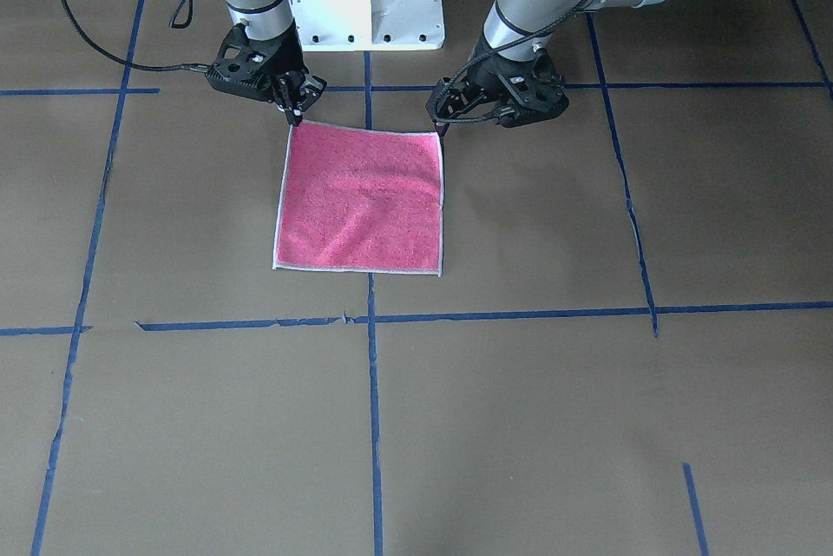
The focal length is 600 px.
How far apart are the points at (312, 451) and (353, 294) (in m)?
0.215
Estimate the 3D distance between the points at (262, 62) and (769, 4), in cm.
96.1
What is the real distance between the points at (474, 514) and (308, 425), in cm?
23.6
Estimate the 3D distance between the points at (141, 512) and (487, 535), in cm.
41.9
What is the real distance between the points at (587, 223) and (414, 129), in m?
0.310
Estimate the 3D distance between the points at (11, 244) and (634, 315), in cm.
89.3
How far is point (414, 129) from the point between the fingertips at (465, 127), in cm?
13.6
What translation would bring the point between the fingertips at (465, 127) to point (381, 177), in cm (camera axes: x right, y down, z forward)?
-12.4, 6.4, 6.3
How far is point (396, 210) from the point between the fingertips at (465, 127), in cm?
15.9
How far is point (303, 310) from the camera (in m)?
0.838
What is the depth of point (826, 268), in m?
0.897
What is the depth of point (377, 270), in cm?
86.5
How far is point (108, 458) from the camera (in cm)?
74.9
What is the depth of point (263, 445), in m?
0.760
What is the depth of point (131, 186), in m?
0.904
